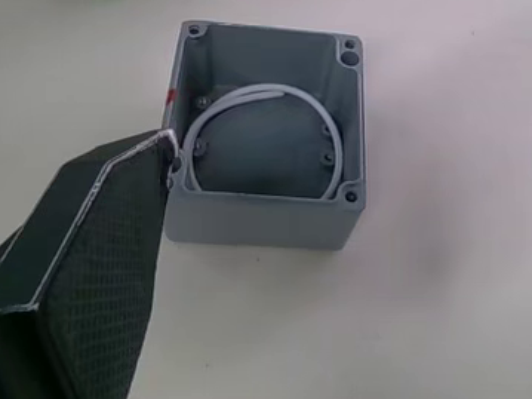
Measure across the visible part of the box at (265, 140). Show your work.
True span ≈ 8.1 cm
Opposite edges: (260, 244), (272, 28)
Span in the image = √((272 - 260)² + (244 - 28)²) = 216 px
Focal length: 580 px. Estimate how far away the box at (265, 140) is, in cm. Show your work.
Depth = focal length · true span / span in the image = 580 · 8.1 / 216 = 21.8 cm
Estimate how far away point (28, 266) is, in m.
0.06
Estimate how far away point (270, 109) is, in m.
0.21
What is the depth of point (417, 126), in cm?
25.2
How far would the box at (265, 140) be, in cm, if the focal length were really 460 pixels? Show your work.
Depth = focal length · true span / span in the image = 460 · 8.1 / 216 = 17.2 cm
